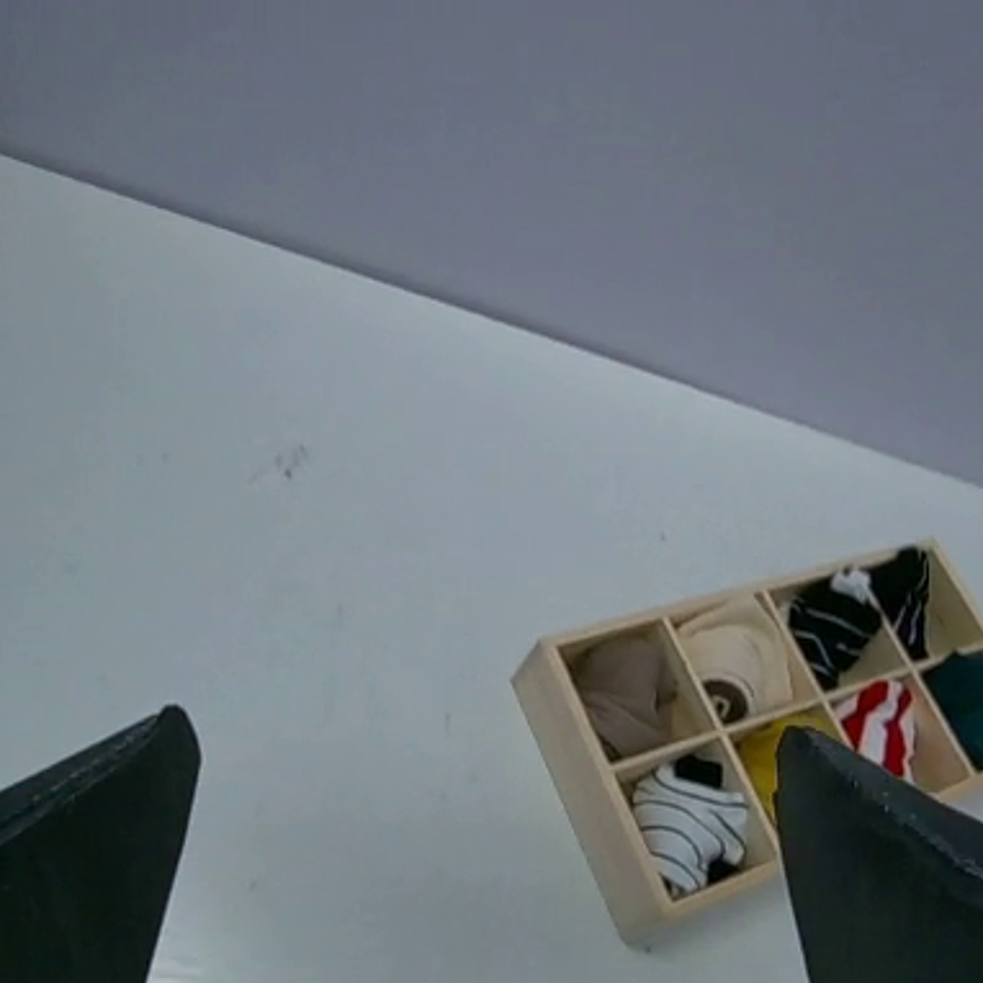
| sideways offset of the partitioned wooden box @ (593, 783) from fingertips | 40 millimetres right. |
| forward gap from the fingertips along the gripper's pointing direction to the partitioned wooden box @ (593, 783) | 190 millimetres. |
